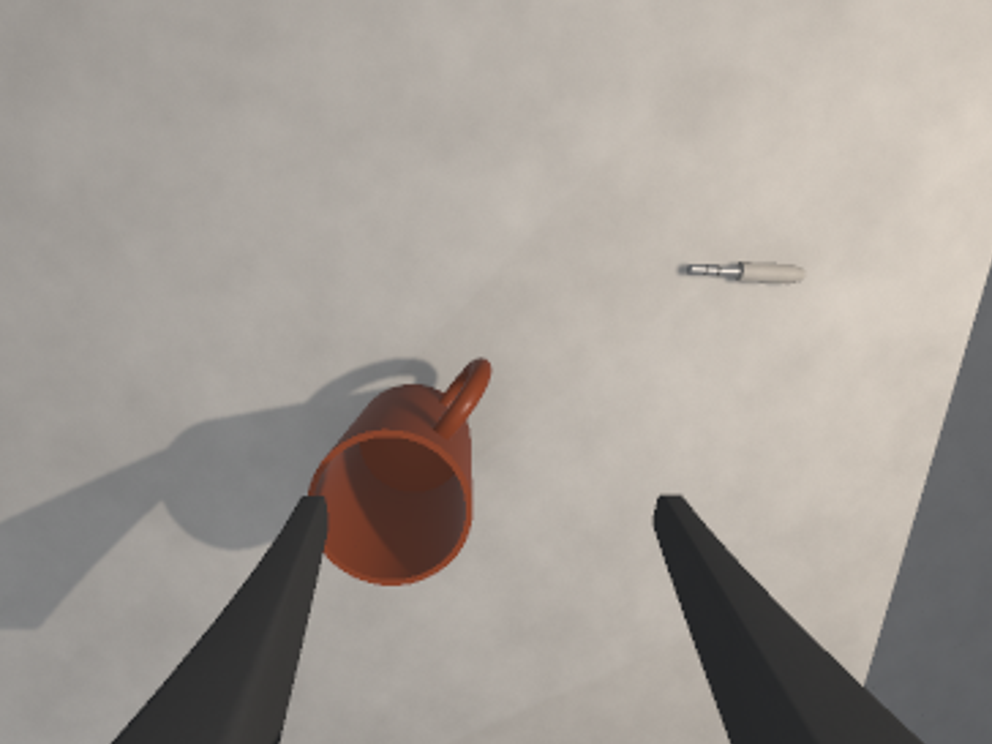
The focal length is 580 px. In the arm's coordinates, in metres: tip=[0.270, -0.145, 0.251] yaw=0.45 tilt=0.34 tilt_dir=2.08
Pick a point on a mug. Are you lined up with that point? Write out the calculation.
Mug: pixel (401, 481)
Going straight down, the gripper lands at: (477, 377)
Gap right in the picture ≈ -0.047 m
Gap up in the picture ≈ -0.065 m
Picture right, in the arm's axes = (cos(yaw), sin(yaw)) = (cos(0.45), sin(0.45)) = (0.900, 0.435)
Picture up, in the arm's axes = (-sin(yaw), cos(yaw)) = (-0.435, 0.900)
Move = gap right × picture right + gap up × picture up = -0.047 × (0.900, 0.435) + (-0.065) × (-0.435, 0.900) = (-0.014, -0.079) m
Target = tip + move = (0.270, -0.145) + (-0.014, -0.079) = (0.256, -0.224) m
Length of the move = √((-0.014)² + (-0.079)²) = 0.080 m
Lined up (within 0.02 m)? 0.080 ≥ 0.02, so no
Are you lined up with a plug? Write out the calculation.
Plug: pixel (750, 271)
Going straight down, the gripper lands at: (477, 377)
Gap right in the picture ≈ 0.155 m
Gap up in the picture ≈ 0.065 m
Picture right, in the arm's axes = (cos(yaw), sin(yaw)) = (cos(0.45), sin(0.45)) = (0.900, 0.435)
Picture up, in the arm's axes = (-sin(yaw), cos(yaw)) = (-0.435, 0.900)
Move = gap right × picture right + gap up × picture up = 0.155 × (0.900, 0.435) + 0.065 × (-0.435, 0.900) = (0.111, 0.126) m
Target = tip + move = (0.270, -0.145) + (0.111, 0.126) = (0.381, -0.019) m
Length of the move = √(0.111² + 0.126²) = 0.168 m
Lined up (within 0.02 m)? 0.168 ≥ 0.02, so no
